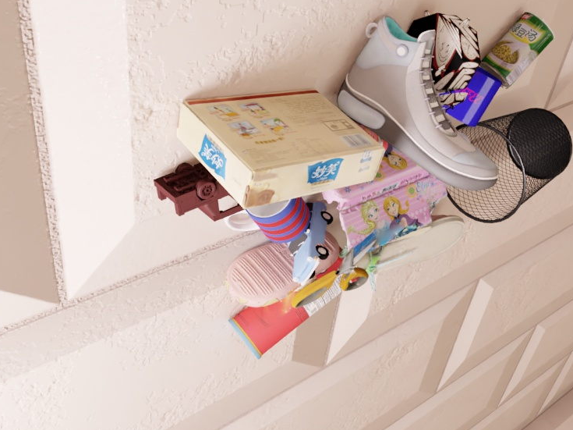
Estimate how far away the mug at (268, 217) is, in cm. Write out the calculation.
Opposite edges: (226, 225), (310, 208)
True size across the line of sight ≈ 12.2 cm
Apparent size = √((310 - 226)² + (225 - 208)²) = 86 px
Focal length ≈ 720 px
Depth = focal length × true size / apparent size = 720 × 12.2 / 86 = 102.1 cm
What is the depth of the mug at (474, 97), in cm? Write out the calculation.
Opposite edges: (492, 75), (457, 121)
True size across the line of sight ≈ 9.6 cm
Apparent size = √((492 - 457)² + (121 - 75)²) = 58 px
Depth = focal length × true size / apparent size = 720 × 9.6 / 58 = 119.2 cm
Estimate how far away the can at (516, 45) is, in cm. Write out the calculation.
Opposite edges: (542, 20), (492, 75)
True size across the line of sight ≈ 12.6 cm
Apparent size = √((542 - 492)² + (75 - 20)²) = 74 px
Depth = focal length × true size / apparent size = 720 × 12.6 / 74 = 122.6 cm
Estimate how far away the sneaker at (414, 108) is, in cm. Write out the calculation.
Opposite edges: (347, 72), (497, 177)
True size across the line of sight ≈ 24.6 cm
Apparent size = √((497 - 347)² + (177 - 72)²) = 183 px
Depth = focal length × true size / apparent size = 720 × 24.6 / 183 = 96.8 cm
